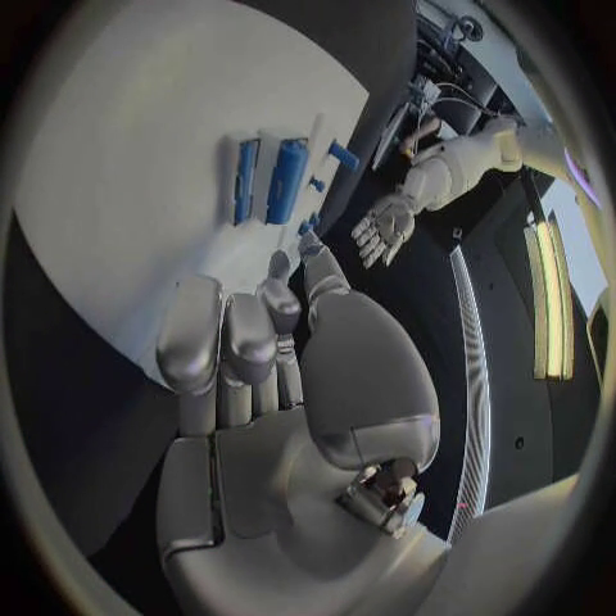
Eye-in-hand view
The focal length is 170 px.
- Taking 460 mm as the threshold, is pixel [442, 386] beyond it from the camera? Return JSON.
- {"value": true}
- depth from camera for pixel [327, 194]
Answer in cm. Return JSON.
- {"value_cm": 36.7}
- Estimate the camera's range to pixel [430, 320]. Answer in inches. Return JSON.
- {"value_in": 50.1}
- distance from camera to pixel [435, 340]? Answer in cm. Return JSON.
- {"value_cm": 121.1}
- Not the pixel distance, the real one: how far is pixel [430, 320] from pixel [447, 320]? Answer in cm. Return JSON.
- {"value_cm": 36.7}
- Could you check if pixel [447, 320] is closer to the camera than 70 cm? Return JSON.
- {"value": false}
